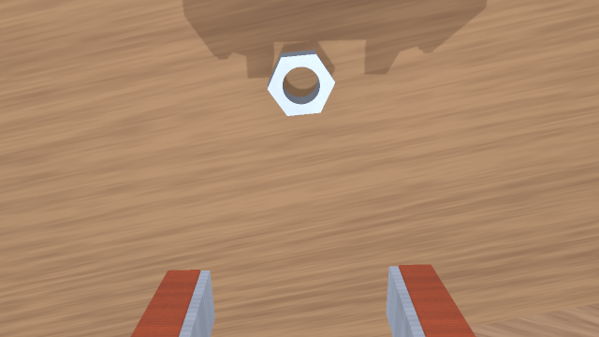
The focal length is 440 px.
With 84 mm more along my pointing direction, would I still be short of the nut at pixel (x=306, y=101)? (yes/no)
Yes
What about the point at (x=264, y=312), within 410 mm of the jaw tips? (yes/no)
Yes
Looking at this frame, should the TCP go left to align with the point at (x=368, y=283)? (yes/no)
No
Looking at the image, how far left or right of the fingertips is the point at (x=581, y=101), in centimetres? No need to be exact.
14 cm to the right
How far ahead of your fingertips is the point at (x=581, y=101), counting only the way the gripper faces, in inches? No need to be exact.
5 in
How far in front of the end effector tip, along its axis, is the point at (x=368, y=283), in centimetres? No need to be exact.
12 cm
